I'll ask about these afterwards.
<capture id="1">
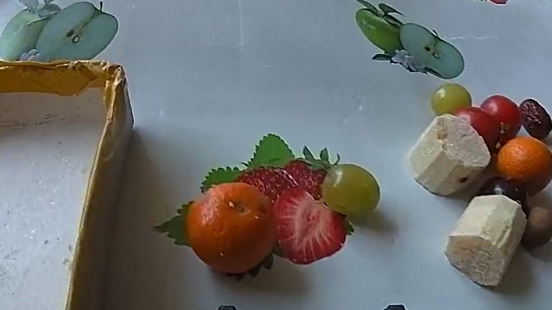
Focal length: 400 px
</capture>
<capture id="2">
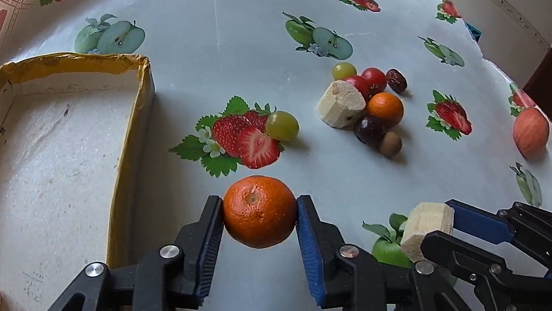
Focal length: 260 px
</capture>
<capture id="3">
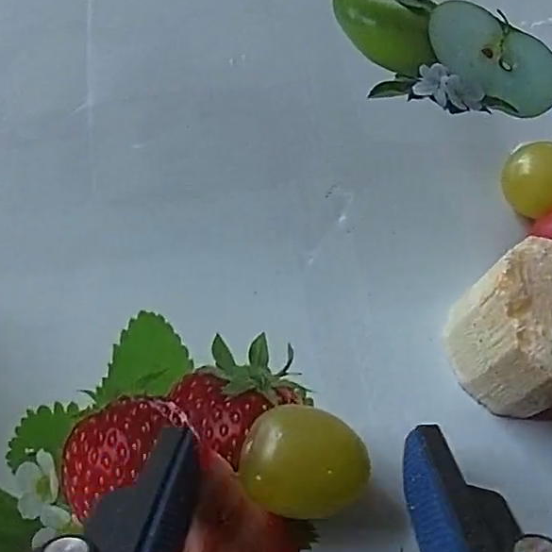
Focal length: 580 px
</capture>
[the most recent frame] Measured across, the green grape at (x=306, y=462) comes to 2.7 cm.
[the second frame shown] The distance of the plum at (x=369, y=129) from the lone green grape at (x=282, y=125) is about 7.5 cm.
